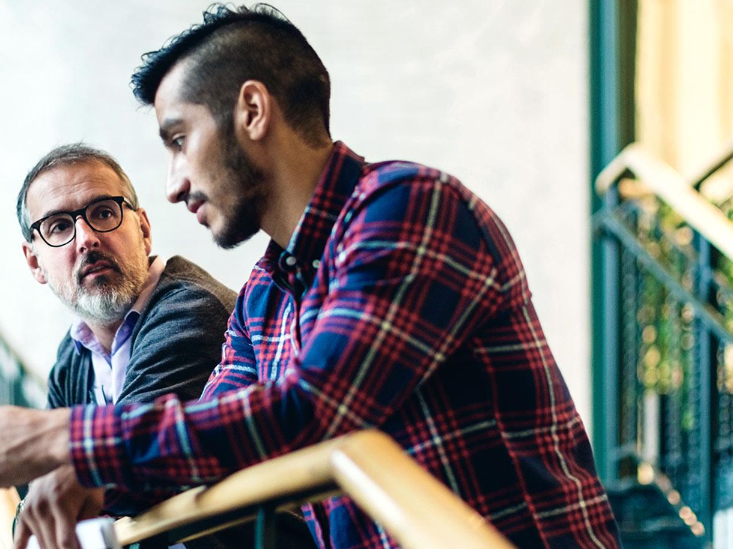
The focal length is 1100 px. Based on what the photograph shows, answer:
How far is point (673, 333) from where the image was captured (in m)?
3.98

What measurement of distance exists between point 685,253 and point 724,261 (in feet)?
0.72

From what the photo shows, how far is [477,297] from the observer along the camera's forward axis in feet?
4.61

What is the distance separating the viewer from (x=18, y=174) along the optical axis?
4758 mm

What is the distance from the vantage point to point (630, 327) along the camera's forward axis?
452 cm

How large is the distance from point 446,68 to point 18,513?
3561mm

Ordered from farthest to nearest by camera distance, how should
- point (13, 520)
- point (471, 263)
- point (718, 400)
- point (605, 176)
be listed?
point (605, 176) > point (718, 400) > point (13, 520) > point (471, 263)

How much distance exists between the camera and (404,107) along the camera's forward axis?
16.7ft

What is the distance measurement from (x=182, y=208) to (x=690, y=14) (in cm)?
336

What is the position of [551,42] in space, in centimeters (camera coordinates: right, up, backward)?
(88, 110, -520)

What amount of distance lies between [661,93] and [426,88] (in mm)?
1516

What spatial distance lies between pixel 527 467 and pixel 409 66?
391cm

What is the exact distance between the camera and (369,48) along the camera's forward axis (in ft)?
16.7

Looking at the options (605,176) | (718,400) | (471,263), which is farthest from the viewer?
(605,176)

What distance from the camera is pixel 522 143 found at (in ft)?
17.0

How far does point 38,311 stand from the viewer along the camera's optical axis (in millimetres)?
4798

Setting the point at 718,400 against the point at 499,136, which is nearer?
the point at 718,400

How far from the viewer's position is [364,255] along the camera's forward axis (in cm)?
138

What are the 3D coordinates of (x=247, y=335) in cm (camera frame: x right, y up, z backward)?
(-20, -10, -182)

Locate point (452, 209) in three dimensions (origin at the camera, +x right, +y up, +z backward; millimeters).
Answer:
(112, 85, -1421)

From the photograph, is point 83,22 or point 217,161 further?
point 83,22

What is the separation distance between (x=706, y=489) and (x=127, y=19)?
3119 millimetres
